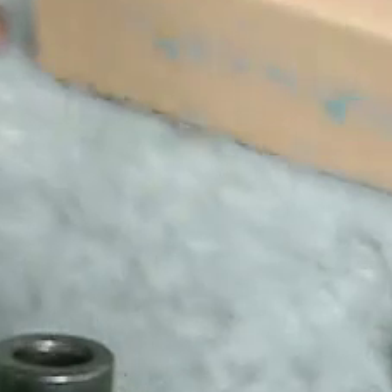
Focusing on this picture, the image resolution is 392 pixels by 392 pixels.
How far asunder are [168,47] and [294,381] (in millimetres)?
98

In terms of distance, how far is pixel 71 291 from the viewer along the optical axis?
207 millimetres

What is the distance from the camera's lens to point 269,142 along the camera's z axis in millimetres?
240

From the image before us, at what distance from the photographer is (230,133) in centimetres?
24.2

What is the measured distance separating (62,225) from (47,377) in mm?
117

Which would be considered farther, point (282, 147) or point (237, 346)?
point (282, 147)

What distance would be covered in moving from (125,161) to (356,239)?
0.234 ft

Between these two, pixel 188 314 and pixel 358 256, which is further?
pixel 358 256

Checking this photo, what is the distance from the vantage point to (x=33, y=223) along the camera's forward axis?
0.22m

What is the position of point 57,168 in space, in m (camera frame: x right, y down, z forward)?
(-0.041, -0.009, 0.233)

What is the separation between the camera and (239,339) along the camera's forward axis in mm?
205

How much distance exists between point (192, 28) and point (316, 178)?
61mm

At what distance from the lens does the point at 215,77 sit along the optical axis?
228 millimetres

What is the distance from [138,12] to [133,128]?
40 mm

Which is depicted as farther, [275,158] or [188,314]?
[275,158]

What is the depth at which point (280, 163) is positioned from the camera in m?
0.25

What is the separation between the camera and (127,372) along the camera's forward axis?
0.635 feet

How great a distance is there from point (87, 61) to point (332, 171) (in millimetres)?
80

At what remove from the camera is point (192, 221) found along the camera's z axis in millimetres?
228

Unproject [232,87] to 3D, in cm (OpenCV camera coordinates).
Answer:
(1.0, -3.1, 22.9)

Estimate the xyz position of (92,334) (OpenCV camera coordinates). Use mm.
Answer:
(-27, 36, 199)
